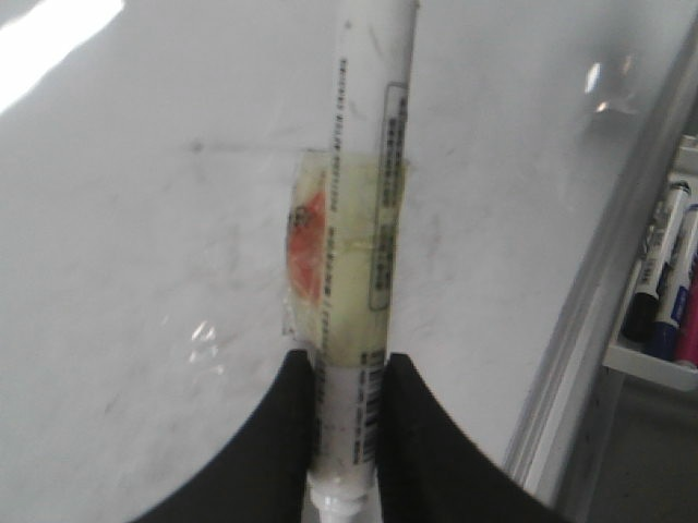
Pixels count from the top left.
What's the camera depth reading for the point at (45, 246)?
14 centimeters, roughly.

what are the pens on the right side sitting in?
They're lying in a white tray.

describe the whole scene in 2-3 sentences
A white, marker-like stick runs up the middle of the view, with dark gripper fingers around its lower part. Behind it is a shiny grey-white board with light reflections and a blurry yellow and red patch. A grey edge runs down the right side, and beyond it several slim pens lie in a white tray.

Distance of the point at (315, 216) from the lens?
Maybe 11 centimeters.

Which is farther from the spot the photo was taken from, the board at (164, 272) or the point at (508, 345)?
The farther one is the point at (508, 345).

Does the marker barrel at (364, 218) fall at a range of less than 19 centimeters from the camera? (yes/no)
Yes

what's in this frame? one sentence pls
A close-up of a white pen-like object in front of a pale, glossy board, with dark gripper fingers at the bottom and a few more pens off to the right.

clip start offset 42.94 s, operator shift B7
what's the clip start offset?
42.94 s

